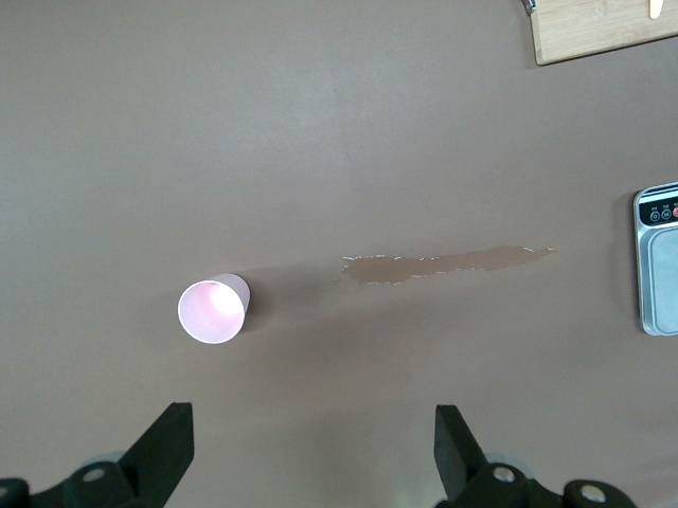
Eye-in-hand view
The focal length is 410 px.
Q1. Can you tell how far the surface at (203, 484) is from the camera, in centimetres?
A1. 60.8

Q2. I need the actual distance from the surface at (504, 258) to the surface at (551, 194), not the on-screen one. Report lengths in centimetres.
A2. 10.2

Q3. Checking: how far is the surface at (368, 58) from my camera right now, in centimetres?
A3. 49.6

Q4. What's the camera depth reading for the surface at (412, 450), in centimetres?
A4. 60.2

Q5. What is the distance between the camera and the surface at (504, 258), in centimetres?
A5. 54.8

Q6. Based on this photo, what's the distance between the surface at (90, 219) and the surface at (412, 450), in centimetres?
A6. 54.9

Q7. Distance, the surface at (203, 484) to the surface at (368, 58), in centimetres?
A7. 63.7

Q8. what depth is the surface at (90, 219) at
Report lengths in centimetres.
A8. 52.9

